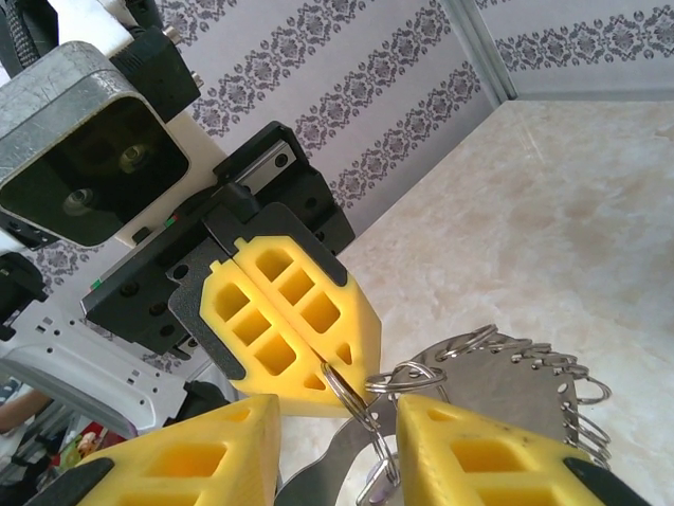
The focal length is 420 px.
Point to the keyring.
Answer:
[499,382]

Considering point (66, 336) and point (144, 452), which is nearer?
point (144, 452)

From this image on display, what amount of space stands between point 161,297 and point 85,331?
363 mm

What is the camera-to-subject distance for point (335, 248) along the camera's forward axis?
0.653ft

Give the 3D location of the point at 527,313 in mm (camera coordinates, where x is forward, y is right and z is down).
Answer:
(459, 211, 68)

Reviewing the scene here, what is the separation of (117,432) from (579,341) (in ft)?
2.572

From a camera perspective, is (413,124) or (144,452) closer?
(144,452)

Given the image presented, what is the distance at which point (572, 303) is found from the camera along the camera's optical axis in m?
0.434

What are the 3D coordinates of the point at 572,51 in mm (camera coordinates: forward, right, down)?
(668, 381, -325)

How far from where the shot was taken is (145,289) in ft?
0.486

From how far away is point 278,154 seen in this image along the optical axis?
0.167m

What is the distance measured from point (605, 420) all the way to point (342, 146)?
0.618 m

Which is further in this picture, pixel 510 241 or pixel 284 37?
pixel 284 37

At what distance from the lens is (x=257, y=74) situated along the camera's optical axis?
715 millimetres

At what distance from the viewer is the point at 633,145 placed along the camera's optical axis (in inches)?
20.99

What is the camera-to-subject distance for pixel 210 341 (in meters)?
0.130

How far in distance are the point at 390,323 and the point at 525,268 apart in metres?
0.192

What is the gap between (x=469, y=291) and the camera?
1.765 ft
